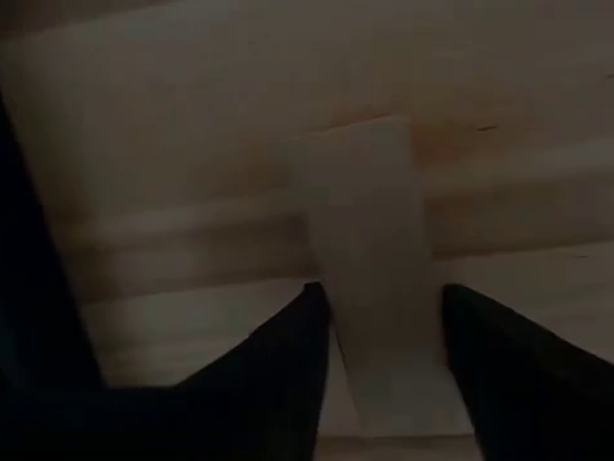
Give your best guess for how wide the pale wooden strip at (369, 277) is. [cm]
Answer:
Close to 2.5 cm.
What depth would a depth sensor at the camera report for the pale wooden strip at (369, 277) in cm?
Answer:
Somewhere near 9.6 cm.
